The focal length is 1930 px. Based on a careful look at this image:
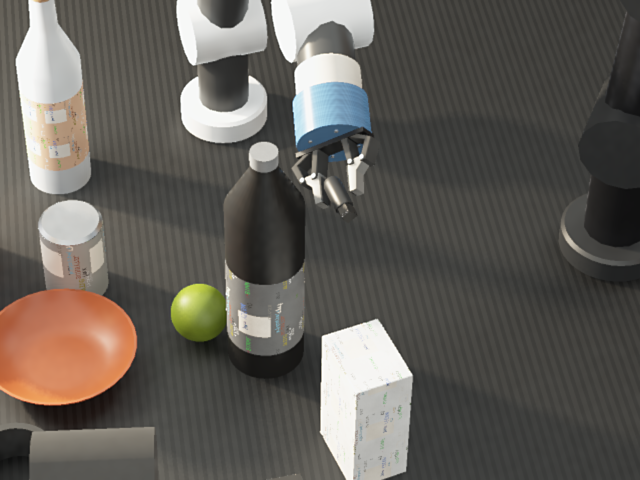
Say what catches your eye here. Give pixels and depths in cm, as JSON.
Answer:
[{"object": "ball", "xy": [199, 312], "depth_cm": 219.6}, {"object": "can", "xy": [73, 247], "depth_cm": 220.5}]

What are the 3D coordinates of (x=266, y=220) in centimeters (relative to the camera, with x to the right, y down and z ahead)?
(-5.6, -2.1, 203.5)

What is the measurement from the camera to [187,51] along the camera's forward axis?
2.426m

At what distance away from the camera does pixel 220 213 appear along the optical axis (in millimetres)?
2394

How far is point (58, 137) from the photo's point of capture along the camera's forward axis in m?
2.348

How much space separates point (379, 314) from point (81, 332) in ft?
1.148

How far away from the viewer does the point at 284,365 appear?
2.196 meters

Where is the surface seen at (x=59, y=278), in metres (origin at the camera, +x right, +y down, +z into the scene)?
(-0.303, 0.045, 2.245)

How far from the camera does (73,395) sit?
217.3cm

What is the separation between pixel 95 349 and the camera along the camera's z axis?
7.305 feet

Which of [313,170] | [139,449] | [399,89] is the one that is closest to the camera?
[139,449]

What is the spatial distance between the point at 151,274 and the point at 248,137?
10.51 inches

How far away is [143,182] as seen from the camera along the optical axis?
7.979 ft

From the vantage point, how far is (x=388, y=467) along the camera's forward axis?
2.092m

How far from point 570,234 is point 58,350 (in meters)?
0.627

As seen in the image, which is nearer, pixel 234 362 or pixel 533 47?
pixel 234 362

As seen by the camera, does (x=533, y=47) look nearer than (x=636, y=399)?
No

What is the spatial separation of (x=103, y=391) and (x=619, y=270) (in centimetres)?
63.2
